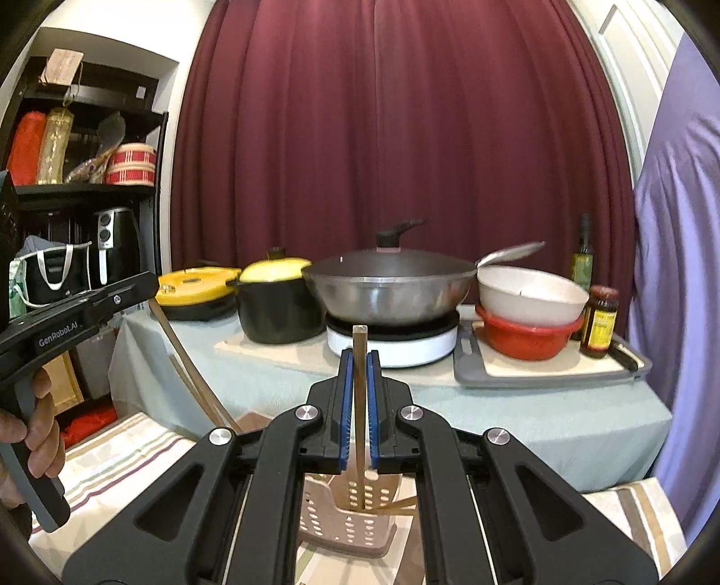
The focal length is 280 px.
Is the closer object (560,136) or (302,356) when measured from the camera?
(302,356)

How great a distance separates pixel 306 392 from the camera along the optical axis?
446 millimetres

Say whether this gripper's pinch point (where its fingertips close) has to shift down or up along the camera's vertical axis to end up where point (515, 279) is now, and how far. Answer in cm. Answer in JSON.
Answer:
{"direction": "up", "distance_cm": 6.1}

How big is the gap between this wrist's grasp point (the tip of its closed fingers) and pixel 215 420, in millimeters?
201

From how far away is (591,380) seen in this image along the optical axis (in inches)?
13.15

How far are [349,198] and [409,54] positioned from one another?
0.568 meters

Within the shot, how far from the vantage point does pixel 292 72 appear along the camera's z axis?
0.826 m

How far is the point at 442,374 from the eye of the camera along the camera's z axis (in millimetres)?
436

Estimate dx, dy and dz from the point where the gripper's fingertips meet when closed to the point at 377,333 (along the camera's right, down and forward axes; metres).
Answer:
(0.025, 0.031, 0.300)

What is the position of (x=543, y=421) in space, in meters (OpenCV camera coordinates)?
(0.268, 0.193, 0.307)

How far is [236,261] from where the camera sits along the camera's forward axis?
1.070m

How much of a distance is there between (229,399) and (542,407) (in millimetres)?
541

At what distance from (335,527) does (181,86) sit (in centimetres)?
165.8

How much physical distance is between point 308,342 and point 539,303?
46.1 centimetres

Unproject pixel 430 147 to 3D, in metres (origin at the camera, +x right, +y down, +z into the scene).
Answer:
(0.211, -0.429, 0.738)

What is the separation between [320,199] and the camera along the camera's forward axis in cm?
91.2

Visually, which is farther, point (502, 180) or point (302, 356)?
point (502, 180)

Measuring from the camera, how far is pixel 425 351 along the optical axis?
0.434 m

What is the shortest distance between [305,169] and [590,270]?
0.901 meters

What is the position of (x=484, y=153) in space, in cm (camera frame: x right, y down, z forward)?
(37.5, -41.6, 70.7)

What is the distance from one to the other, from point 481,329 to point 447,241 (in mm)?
332

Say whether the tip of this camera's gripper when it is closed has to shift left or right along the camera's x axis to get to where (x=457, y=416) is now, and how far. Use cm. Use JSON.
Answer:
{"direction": "right", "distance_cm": 14.1}

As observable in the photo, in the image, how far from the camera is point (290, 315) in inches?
22.69

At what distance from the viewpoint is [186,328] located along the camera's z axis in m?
0.607

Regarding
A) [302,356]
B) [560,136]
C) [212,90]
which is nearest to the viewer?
[302,356]

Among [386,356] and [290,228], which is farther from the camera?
[290,228]

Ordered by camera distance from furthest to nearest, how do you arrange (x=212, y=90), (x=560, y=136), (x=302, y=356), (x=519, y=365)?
(x=212, y=90) > (x=560, y=136) > (x=302, y=356) > (x=519, y=365)
